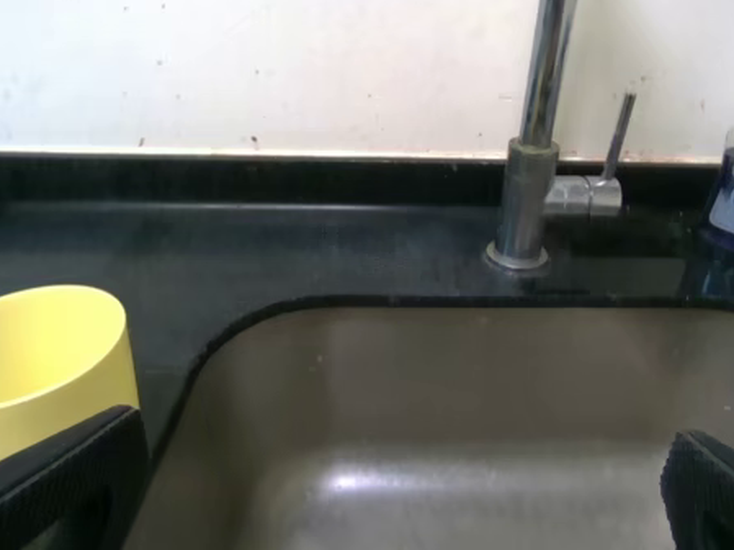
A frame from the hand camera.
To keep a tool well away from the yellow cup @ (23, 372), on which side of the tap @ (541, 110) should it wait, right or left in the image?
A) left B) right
B
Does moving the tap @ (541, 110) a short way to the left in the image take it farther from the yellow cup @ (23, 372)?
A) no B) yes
A
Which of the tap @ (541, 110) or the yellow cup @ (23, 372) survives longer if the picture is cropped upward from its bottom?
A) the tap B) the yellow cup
A
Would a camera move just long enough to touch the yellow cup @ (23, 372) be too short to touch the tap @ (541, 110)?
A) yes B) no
A
